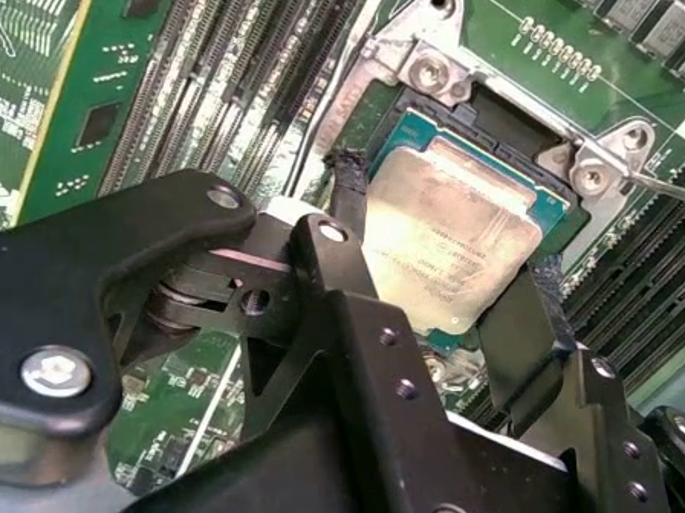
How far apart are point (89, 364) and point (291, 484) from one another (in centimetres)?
2.5

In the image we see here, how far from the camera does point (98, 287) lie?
0.076 metres

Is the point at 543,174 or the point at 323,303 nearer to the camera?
the point at 323,303

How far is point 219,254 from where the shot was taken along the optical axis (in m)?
0.101

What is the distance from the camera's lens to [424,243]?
14.5cm

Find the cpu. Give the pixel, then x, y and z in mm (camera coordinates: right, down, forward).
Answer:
(445, 235), at (25, -5, 144)

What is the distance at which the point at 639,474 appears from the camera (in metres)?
0.084

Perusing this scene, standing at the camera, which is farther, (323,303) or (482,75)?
(482,75)

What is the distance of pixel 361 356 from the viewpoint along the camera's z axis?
7.8 cm

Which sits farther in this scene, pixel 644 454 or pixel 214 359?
pixel 214 359

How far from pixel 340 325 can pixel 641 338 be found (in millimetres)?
120

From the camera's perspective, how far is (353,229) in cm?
12.3

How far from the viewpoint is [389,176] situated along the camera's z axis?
13.8cm

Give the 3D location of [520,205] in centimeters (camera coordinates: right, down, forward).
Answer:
(4.2, -1.2, 14.3)

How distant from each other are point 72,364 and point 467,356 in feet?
0.419

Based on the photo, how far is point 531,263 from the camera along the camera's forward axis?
0.487 ft

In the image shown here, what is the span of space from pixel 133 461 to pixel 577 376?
0.523 ft

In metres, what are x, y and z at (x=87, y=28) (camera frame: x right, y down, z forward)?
(-0.044, -0.040, 0.110)
